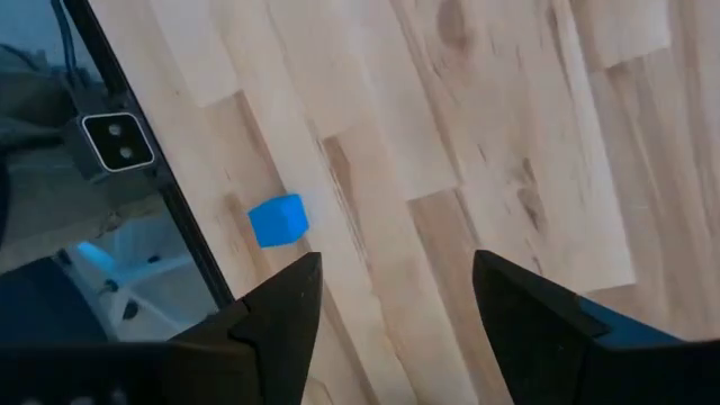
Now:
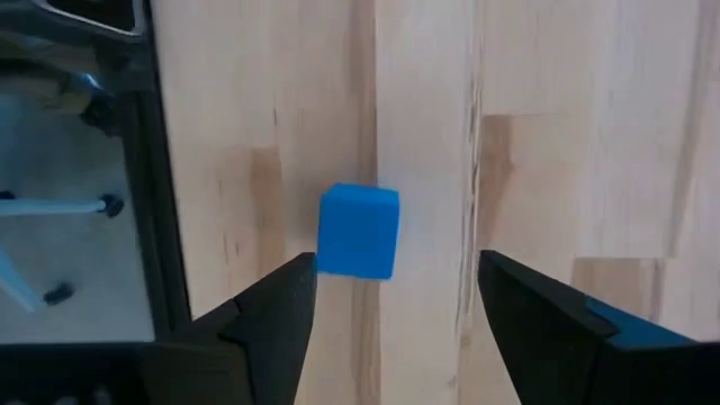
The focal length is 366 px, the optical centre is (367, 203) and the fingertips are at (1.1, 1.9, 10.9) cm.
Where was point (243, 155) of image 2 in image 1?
[220, 200]
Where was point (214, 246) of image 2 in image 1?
[225, 249]
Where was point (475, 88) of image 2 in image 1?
[311, 126]
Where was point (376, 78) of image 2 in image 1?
[263, 137]
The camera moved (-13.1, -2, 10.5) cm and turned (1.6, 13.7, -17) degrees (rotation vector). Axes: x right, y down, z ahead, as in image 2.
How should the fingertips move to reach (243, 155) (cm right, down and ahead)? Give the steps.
In image 1: (220, 200)
Lens distortion: small
Without the rotation = (220, 200) rotated by (-1.6, -13.7, 17) degrees = (114, 148)
Shift in x = 114 − 243 = -129 px
Pixels from centre = 114 − 367 = -253 px
Depth = (focal length × move right − pixels from centre × move ahead) / shift = (366 × (-13.1) − (-253) × 10.5) / (-129) = (-4794.6 − (-2656.5)) / (-129) = -2138.1 / (-129) = 16.6 cm
Right of the camera = (x − centre x) × depth / focal length = (243 − 367) × 16.6 / 366 = -5.6 cm
Down from the camera = (y − centre y) × depth / focal length = (155 − 203) × 16.6 / 366 = -2.2 cm
From the fingertips = (right, down, depth) − fingertips = (-5.6, -2.2, 16.6) − (1.1, 1.9, 10.9) = (-6.7, -4.1, 5.7) cm
If I closed now, would that point be between the fingertips? no
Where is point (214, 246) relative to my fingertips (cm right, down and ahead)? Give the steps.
In image 1: (225, 249)
Lens distortion: small
Without the rotation = (225, 249) rotated by (-1.6, -13.7, 17) degrees = (102, 202)
Shift in x = 102 − 214 = -112 px
Pixels from centre = 102 − 367 = -265 px
Depth = (focal length × move right − pixels from centre × move ahead) / shift = (366 × (-13.1) − (-265) × 10.5) / (-112) = (-4794.6 − (-2782.5)) / (-112) = -2012.1 / (-112) = 18.0 cm
Right of the camera = (x − centre x) × depth / focal length = (214 − 367) × 18.0 / 366 = -7.5 cm
Down from the camera = (y − centre y) × depth / focal length = (246 − 203) × 18.0 / 366 = 2.1 cm
From the fingertips = (right, down, depth) − fingertips = (-7.5, 2.1, 18.0) − (1.1, 1.9, 10.9) = (-8.6, 0.2, 7.1) cm
If I closed now, would that point be between the fingertips? no
